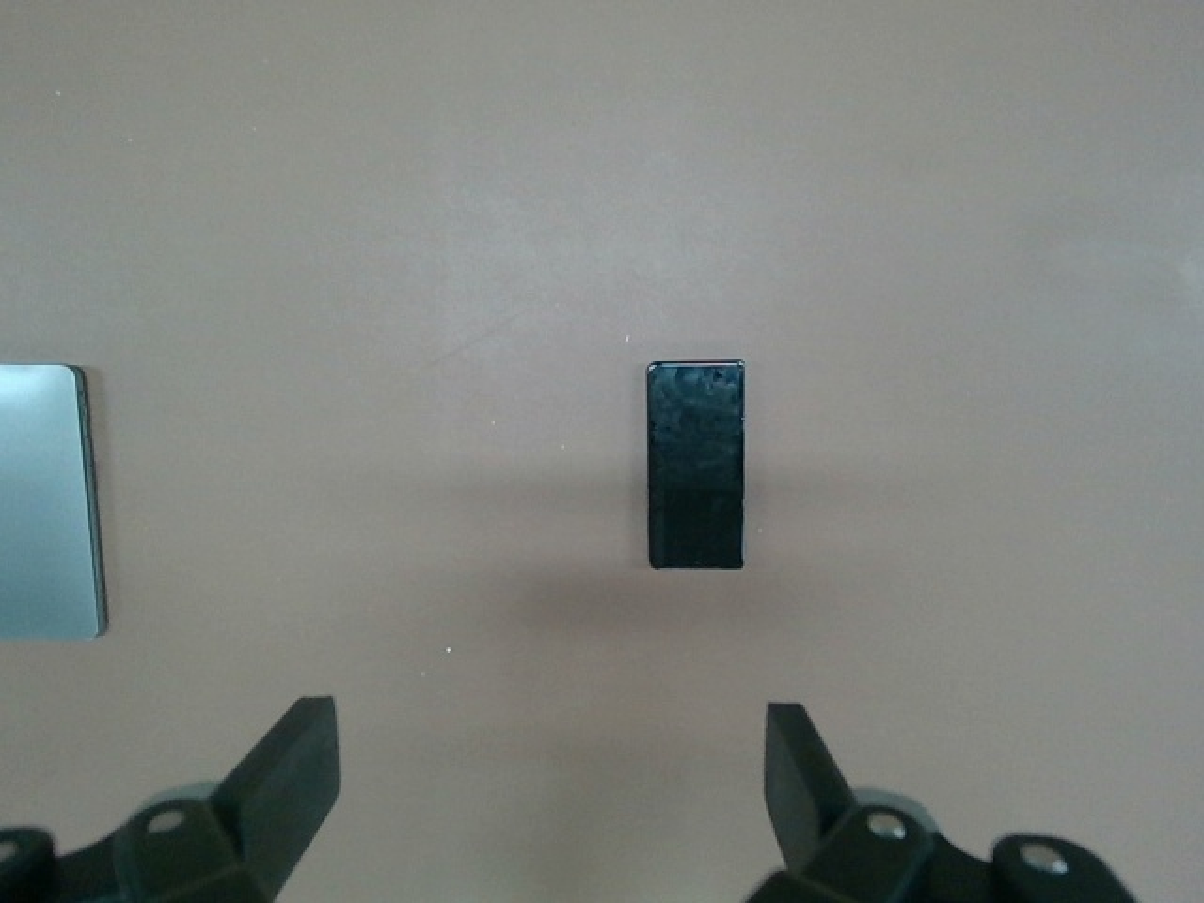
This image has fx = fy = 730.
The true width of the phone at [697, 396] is 7.0 centimeters.
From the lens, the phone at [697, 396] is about 53.8 centimeters away.
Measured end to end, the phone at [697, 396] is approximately 15.4 centimeters.
